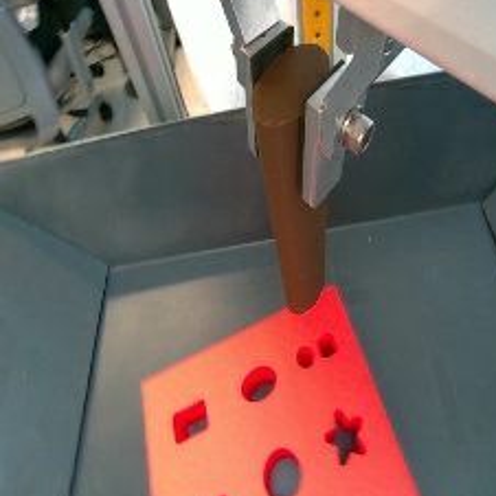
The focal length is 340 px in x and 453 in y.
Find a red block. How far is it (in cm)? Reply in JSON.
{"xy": [220, 422], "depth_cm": 34.1}
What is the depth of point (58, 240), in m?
0.458
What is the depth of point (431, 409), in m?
0.369
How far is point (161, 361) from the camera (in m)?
0.426
